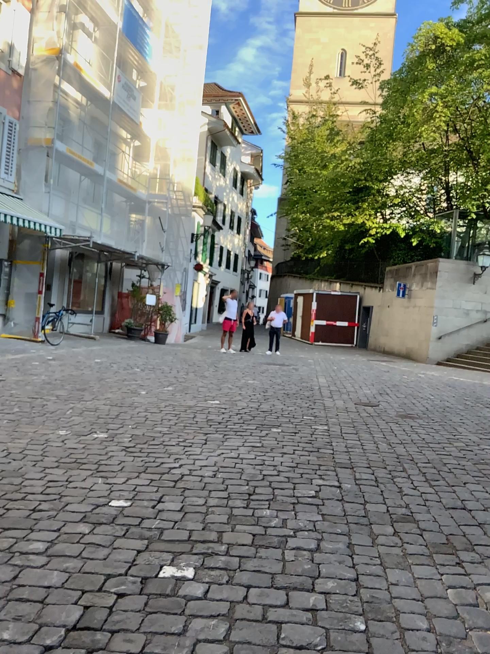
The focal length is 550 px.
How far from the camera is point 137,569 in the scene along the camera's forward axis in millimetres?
2416

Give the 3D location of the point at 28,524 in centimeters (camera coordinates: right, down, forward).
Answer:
(-112, 105, 283)

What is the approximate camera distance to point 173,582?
2328 millimetres

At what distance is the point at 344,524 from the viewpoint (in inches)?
122

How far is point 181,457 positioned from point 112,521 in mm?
1264

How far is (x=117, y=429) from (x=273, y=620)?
9.72 ft

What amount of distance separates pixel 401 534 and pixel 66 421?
3.10m

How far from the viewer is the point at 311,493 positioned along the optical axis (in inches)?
141

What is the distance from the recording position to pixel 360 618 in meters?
2.16

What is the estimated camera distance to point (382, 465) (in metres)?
4.34

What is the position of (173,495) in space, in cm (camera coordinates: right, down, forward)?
(-43, 108, 336)

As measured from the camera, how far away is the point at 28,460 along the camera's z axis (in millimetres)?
3854

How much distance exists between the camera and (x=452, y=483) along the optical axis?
4008 millimetres

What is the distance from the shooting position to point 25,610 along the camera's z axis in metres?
2.06

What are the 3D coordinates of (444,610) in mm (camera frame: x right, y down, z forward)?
(830, 1206, 2271)
